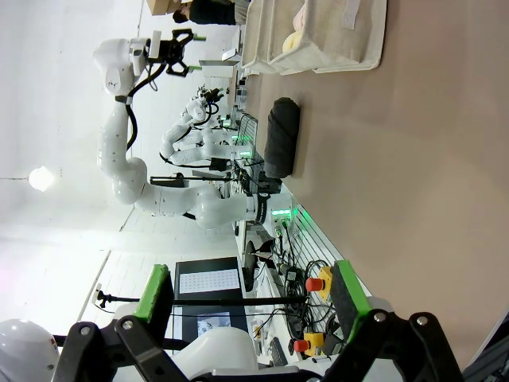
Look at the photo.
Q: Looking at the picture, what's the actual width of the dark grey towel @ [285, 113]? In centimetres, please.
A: 7.4 cm
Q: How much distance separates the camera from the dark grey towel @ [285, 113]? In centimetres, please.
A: 70.4 cm
